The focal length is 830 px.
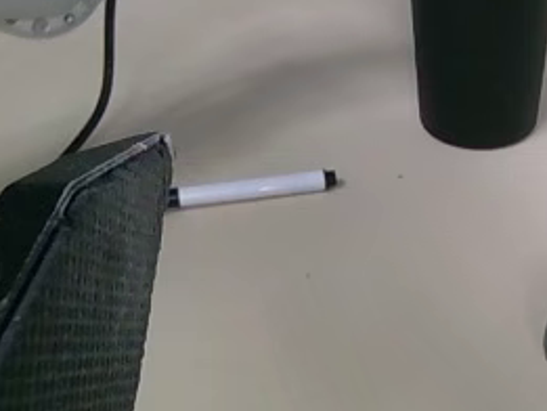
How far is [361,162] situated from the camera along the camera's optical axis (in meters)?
0.406

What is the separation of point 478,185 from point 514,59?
0.063 m

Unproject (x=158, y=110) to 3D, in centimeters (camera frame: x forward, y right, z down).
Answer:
(45.9, -6.1, -5.2)

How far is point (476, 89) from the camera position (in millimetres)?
390

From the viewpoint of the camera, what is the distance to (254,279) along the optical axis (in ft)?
1.115

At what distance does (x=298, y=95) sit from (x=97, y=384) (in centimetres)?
39.3

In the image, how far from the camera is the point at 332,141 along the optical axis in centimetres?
42.3

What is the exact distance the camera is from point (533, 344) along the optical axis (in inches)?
11.57

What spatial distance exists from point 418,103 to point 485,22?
8.5cm

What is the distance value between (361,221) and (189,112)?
0.135m

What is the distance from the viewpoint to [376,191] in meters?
0.384

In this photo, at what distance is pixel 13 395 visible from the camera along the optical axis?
6.6 centimetres

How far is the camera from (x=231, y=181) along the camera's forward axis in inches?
15.28

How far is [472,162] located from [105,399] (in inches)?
13.37

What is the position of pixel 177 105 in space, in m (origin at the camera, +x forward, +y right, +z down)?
(0.462, -0.052, -0.055)

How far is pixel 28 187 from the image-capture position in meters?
0.079

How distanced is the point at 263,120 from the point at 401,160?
82 mm

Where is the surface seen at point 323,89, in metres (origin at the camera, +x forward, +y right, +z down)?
(0.467, 0.029, -0.066)

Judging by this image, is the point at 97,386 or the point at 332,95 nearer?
the point at 97,386
